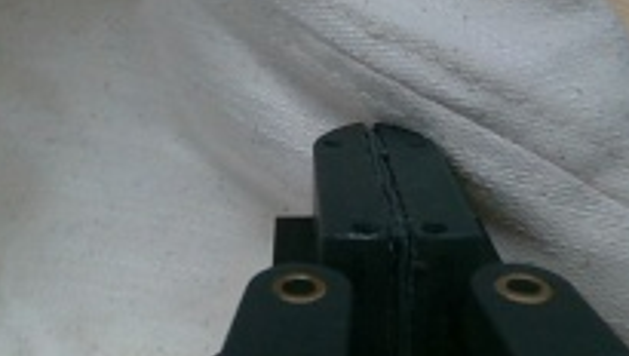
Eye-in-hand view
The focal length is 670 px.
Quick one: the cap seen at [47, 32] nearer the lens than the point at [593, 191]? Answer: No
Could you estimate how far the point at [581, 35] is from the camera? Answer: 11.6cm
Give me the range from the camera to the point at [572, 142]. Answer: 10.2cm
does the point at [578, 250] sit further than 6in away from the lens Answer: No
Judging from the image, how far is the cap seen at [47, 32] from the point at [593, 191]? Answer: 11.7cm
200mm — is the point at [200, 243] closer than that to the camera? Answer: Yes
